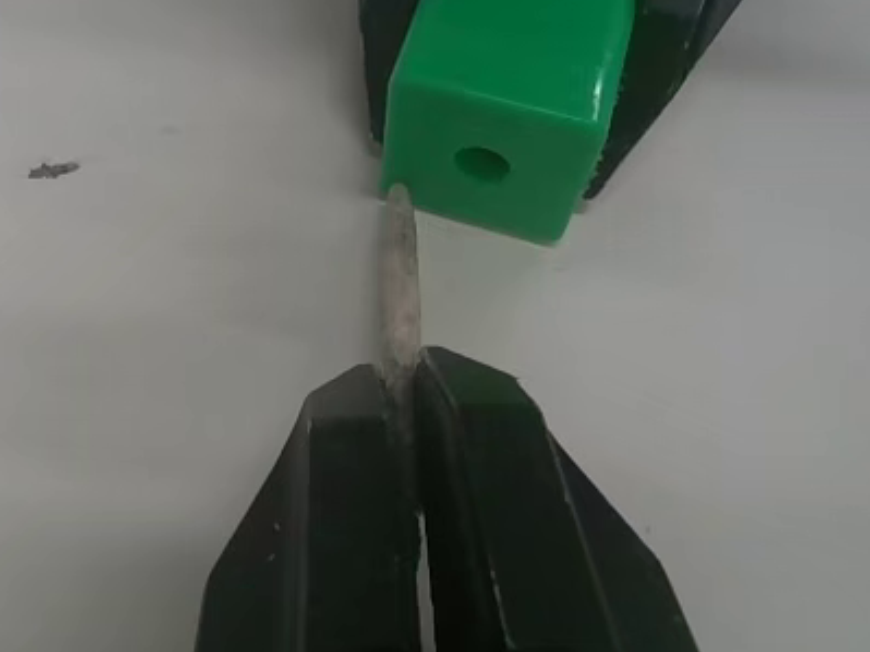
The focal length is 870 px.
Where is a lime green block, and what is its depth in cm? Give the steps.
Location: (506, 79)
Edge pixels: (399, 59), (611, 112)
Span in pixels = √((611 - 399)² + (112 - 59)²) = 219 px
True span ≈ 2.7 cm
Depth = focal length × true span / span in pixels = 870 × 2.7 / 219 = 10.7 cm
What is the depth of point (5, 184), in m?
0.133
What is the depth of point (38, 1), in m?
0.151
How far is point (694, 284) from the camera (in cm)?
12.5
